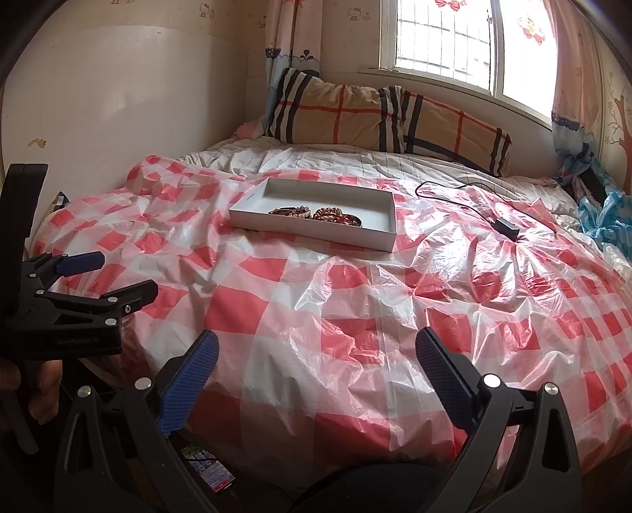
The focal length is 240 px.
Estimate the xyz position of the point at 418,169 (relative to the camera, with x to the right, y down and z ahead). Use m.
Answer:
(0.385, -0.364, 0.822)

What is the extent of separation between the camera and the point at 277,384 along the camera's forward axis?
0.16 meters

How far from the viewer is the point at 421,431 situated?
13.8 centimetres

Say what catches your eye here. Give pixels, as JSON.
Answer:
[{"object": "black cable", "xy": [505, 228]}]

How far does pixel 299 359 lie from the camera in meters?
0.18

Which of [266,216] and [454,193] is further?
[454,193]

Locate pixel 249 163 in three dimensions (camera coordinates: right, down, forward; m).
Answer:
(-0.254, -0.381, 0.835)

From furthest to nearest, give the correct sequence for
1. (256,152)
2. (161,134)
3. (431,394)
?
(256,152), (161,134), (431,394)

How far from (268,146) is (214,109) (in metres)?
0.37

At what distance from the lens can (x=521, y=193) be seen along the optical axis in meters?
0.69

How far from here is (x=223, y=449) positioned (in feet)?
0.50

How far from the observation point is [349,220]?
43.6 cm

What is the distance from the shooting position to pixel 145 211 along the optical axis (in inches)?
17.89

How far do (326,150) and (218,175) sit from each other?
0.52 meters

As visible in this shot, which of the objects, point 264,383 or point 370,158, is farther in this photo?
point 370,158

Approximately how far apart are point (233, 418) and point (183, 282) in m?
0.18

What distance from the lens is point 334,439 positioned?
14.2 cm

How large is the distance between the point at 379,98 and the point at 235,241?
989mm
